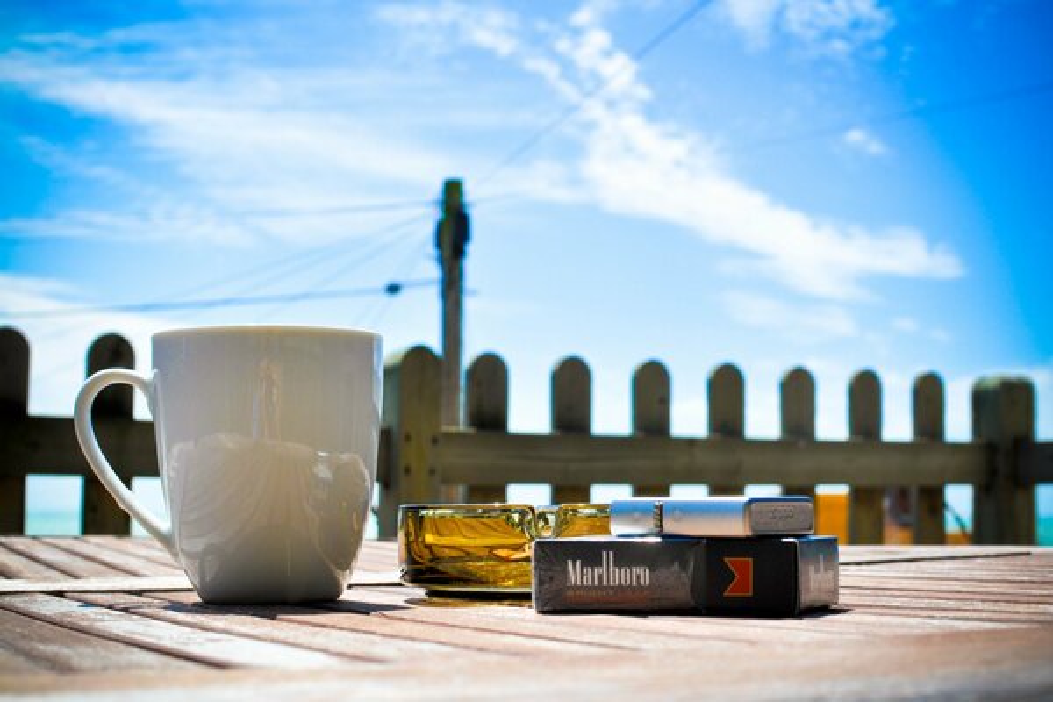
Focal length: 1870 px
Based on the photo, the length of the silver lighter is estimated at seven centimetres.
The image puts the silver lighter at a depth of sixty centimetres.
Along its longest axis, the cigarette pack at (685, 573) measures ten centimetres.
